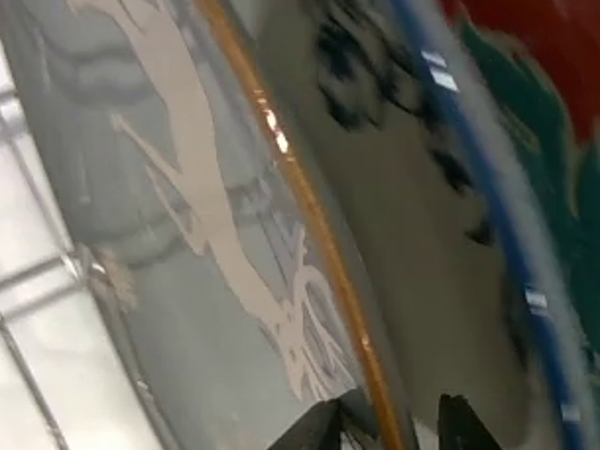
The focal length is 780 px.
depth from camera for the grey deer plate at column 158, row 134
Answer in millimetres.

174mm

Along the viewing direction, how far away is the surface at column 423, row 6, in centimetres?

9.6cm

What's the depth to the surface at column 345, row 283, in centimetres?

11.6cm

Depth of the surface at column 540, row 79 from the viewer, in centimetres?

11.0cm

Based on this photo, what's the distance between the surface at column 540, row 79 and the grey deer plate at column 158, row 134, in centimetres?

9.0cm

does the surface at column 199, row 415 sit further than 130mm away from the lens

yes

